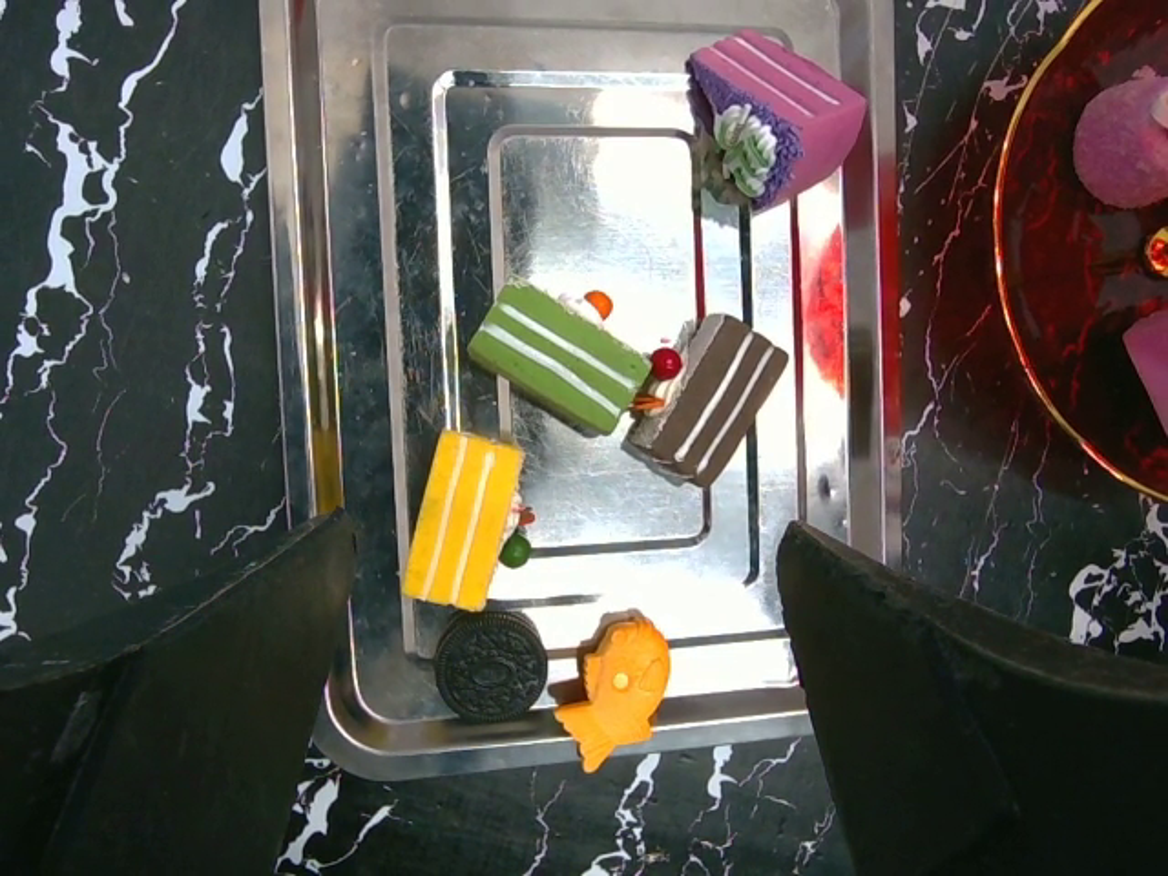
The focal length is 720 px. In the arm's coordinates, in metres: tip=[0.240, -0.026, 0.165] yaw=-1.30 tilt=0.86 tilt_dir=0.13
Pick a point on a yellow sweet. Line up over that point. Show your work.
Yellow sweet: at (471, 484)
Where the gripper would land: (516, 485)
Gap right in the image ≈ -0.016 m
Gap up in the image ≈ 0.000 m
Image right, in the arm's axes = (cos(yaw), sin(yaw)) = (cos(-1.30), sin(-1.30)) = (0.267, -0.964)
Image up, in the arm's axes = (-sin(yaw), cos(yaw)) = (0.964, 0.267)
Move = gap right * image right + gap up * image up = -0.016 * (0.267, -0.964) + 0.000 * (0.964, 0.267) = (-0.004, 0.015) m
Target = tip + move = (0.240, -0.026) + (-0.004, 0.015) = (0.236, -0.011) m
Distance to move = sqrt((-0.004)^2 + 0.015^2) = 0.016 m
Lined up before the move (within 0.02 m)? 0.016 < 0.02, so yes
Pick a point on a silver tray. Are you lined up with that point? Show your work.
Silver tray: at (460, 145)
Where the gripper would land: (516, 485)
Gap right in the image ≈ -0.020 m
Gap up in the image ≈ 0.136 m
Image right, in the arm's axes = (cos(yaw), sin(yaw)) = (cos(-1.30), sin(-1.30)) = (0.267, -0.964)
Image up, in the arm's axes = (-sin(yaw), cos(yaw)) = (0.964, 0.267)
Move = gap right * image right + gap up * image up = -0.020 * (0.267, -0.964) + 0.136 * (0.964, 0.267) = (0.126, 0.056) m
Target = tip + move = (0.240, -0.026) + (0.126, 0.056) = (0.366, 0.030) m
Distance to move = sqrt(0.126^2 + 0.056^2) = 0.138 m
Lined up (within 0.02 m)? 0.138 >= 0.02, so no
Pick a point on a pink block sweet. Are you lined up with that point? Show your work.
Pink block sweet: at (813, 114)
Where the gripper would land: (516, 485)
Gap right in the image ≈ 0.104 m
Gap up in the image ≈ 0.134 m
Image right, in the arm's axes = (cos(yaw), sin(yaw)) = (cos(-1.30), sin(-1.30)) = (0.267, -0.964)
Image up, in the arm's axes = (-sin(yaw), cos(yaw)) = (0.964, 0.267)
Move = gap right * image right + gap up * image up = 0.104 * (0.267, -0.964) + 0.134 * (0.964, 0.267) = (0.157, -0.064) m
Target = tip + move = (0.240, -0.026) + (0.157, -0.064) = (0.397, -0.090) m
Distance to move = sqrt(0.157^2 + (-0.064)^2) = 0.170 m
Lined up (within 0.02 m)? 0.170 >= 0.02, so no
